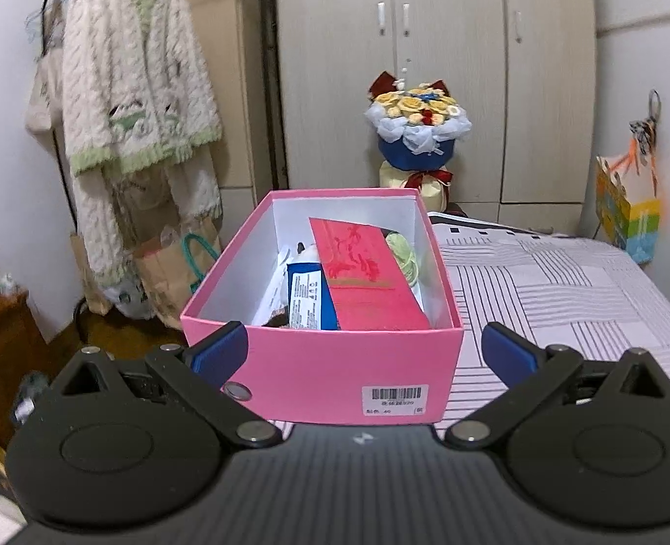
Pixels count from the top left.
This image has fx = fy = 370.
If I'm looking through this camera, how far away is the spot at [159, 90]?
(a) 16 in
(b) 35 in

b

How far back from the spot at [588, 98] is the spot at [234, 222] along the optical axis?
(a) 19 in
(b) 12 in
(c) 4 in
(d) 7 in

a

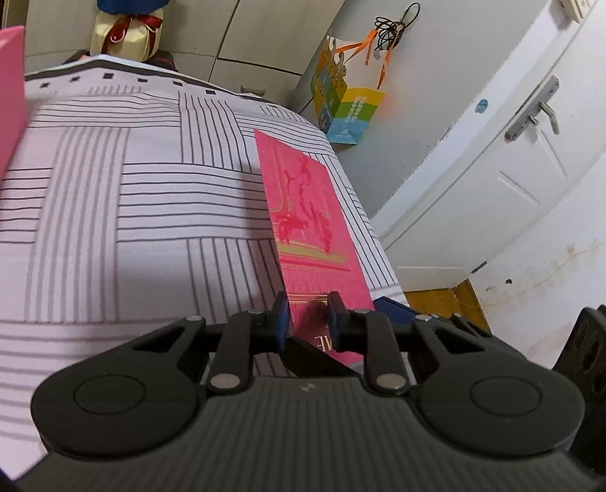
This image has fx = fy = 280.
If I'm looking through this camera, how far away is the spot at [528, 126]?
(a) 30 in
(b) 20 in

b

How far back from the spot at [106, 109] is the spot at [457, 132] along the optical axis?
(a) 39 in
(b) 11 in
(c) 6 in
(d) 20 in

b

